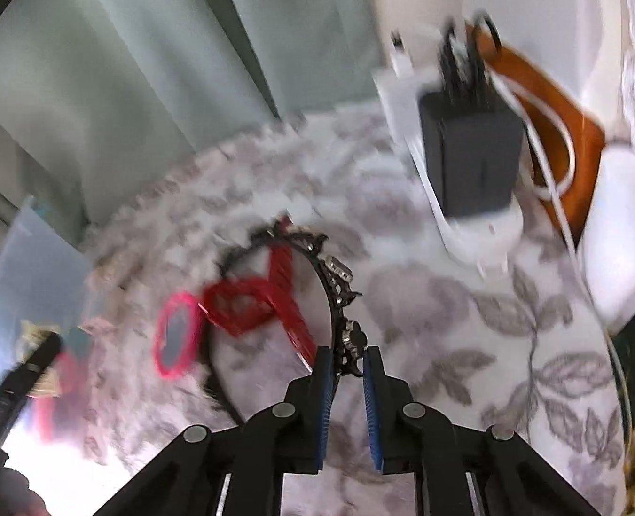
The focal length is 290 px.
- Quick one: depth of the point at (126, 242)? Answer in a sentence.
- The distance between the lens and the point at (126, 242) is 32.7 centimetres.
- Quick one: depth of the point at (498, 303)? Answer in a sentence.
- The distance between the lens and the point at (498, 303) is 13.9 centimetres.
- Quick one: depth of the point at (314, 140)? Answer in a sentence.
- The distance between the lens and the point at (314, 140) is 27.2 centimetres.
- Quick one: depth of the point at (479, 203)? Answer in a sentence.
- The distance between the lens and the point at (479, 203) is 12.9 centimetres.
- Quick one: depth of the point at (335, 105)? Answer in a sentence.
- The distance between the lens and the point at (335, 105) is 29.5 centimetres.
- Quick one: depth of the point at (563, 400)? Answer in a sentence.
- The distance between the lens and the point at (563, 400) is 9.7 centimetres.
